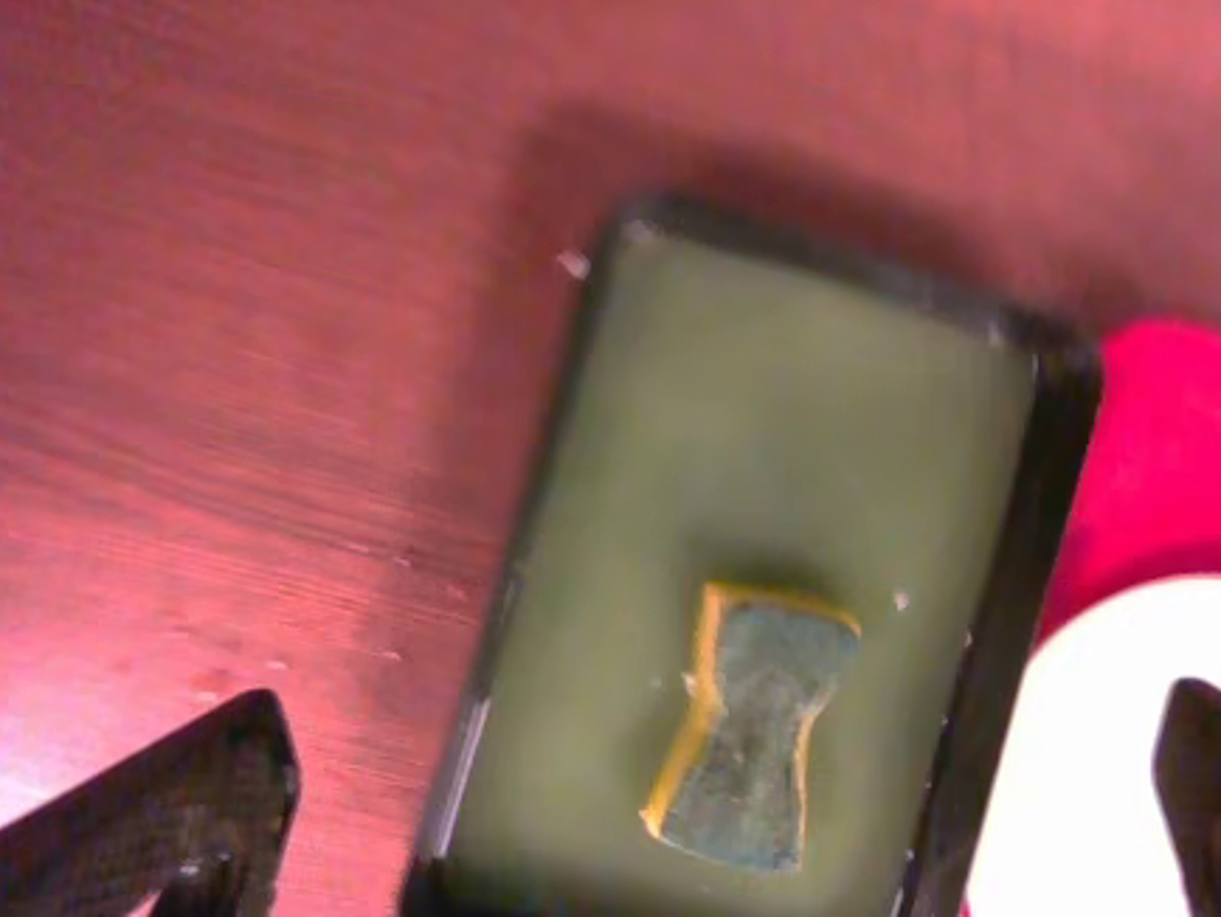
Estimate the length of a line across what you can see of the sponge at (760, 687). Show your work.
True span ≈ 9.6 cm
Opposite edges: (716, 858), (785, 591)
Apparent span = √((785 - 716)² + (858 - 591)²) = 276 px
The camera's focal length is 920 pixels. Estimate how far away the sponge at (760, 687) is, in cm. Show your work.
Distance = focal length × true span / apparent span = 920 × 9.6 / 276 = 32.0 cm
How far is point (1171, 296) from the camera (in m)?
0.374
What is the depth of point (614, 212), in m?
0.312
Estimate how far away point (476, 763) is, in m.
0.329
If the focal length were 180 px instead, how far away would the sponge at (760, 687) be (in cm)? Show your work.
Distance = focal length × true span / apparent span = 180 × 9.6 / 276 = 6.3 cm
